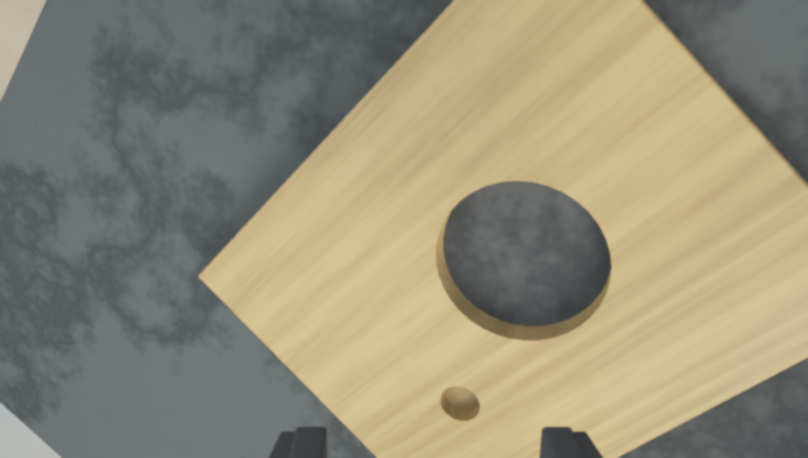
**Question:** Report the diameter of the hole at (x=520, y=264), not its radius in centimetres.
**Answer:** 5.3

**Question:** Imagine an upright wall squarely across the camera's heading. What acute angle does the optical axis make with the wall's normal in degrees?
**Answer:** 61

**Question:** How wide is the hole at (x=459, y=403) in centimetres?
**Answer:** 1.4

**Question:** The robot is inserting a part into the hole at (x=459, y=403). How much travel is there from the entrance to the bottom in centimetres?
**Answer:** 0.6

